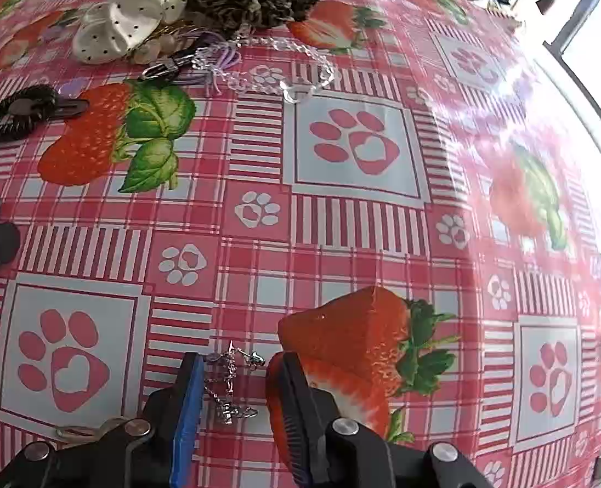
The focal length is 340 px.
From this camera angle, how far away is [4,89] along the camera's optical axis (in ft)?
0.512

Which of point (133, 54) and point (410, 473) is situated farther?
point (133, 54)

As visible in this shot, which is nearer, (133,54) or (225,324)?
(225,324)

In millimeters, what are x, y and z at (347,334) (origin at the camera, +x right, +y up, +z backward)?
(20, -36, -133)

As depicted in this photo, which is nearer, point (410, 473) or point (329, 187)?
point (410, 473)

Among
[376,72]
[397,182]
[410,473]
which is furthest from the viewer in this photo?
[376,72]

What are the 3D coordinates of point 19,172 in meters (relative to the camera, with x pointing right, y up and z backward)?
(-0.150, 0.045, -0.135)

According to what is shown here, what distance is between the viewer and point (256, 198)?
15.0 cm

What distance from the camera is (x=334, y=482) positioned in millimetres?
62

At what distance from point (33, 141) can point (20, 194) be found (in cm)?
3.7

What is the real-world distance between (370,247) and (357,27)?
0.183m

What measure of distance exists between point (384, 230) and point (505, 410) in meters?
0.112

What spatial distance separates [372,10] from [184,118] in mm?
201

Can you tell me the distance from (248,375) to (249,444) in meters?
0.028

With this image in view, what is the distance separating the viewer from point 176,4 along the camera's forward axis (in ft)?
0.545

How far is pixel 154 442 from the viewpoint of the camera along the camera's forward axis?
0.065 meters

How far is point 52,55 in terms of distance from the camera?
173 millimetres

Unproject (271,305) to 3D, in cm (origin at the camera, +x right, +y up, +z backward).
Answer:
(-1.1, -2.5, -13.3)

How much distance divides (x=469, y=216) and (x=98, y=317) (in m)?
0.187

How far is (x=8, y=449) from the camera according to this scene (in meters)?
0.085

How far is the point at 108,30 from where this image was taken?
0.153 m

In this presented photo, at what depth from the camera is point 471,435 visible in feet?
0.410

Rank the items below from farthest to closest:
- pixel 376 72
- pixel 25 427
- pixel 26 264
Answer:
pixel 376 72 → pixel 26 264 → pixel 25 427
